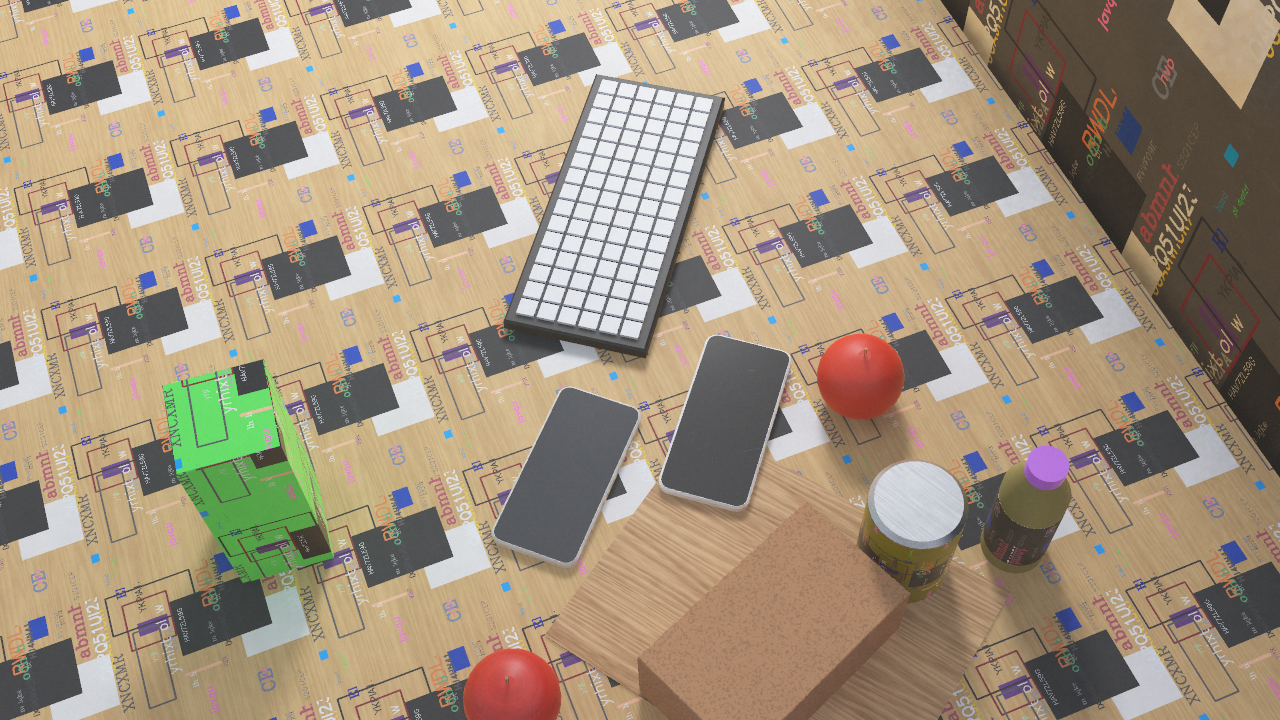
In camera coordinates, the can at column 914, row 524 has a depth of 4 ft.
In camera coordinates, the spot at pixel column 1206, row 262 has a depth of 4 ft.
In camera coordinates, the phone at column 567, row 477 has a depth of 4 ft.
In camera coordinates, the spot at pixel column 254, row 228 has a depth of 5 ft.
In camera coordinates, the box at column 247, row 470 has a depth of 3 ft.
In camera coordinates, the spot at pixel column 205, row 180 has a depth of 5 ft.
The camera sees the spot at pixel column 500, row 185 at a depth of 5 ft.
